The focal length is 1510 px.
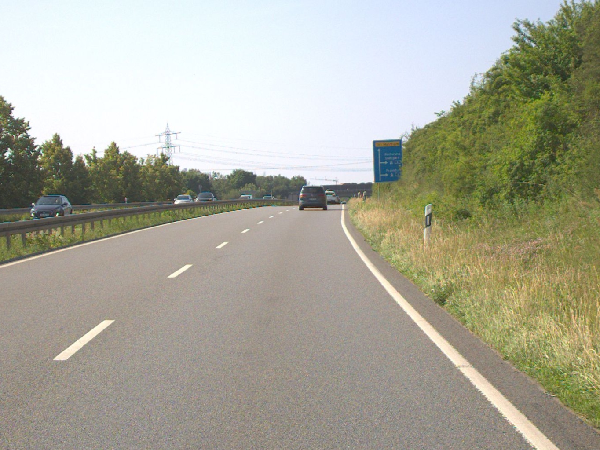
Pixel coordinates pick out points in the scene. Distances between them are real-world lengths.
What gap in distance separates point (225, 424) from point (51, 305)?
32.9ft

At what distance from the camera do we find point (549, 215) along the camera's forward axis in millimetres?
35497

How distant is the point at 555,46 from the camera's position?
4108 cm

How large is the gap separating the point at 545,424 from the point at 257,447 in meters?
2.11

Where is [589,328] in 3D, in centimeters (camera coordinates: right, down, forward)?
(234, 83, 1220)

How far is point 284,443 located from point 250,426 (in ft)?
2.18

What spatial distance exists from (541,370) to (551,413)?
186 centimetres

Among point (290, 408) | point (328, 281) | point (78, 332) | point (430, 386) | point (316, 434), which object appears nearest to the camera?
point (316, 434)

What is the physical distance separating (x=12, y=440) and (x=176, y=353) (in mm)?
4929

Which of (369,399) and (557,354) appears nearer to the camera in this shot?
(369,399)

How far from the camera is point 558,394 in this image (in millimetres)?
11210

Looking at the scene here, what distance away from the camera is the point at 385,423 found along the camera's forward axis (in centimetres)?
989

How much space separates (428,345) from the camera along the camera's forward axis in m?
14.8

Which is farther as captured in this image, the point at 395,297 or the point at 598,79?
the point at 598,79

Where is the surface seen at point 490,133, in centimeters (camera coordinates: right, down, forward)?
(719, -342, 5702)

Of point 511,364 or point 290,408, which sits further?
point 511,364

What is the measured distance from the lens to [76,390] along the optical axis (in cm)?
1147

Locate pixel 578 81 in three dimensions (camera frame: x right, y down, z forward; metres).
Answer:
(7.48, -3.84, 40.60)

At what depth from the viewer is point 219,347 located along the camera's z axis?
14.6 metres

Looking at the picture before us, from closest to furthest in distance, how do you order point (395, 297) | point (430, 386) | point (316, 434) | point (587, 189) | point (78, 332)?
point (316, 434), point (430, 386), point (78, 332), point (395, 297), point (587, 189)

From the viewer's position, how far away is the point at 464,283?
766 inches

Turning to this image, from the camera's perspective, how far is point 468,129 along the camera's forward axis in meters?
64.8

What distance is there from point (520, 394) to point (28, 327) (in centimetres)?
701
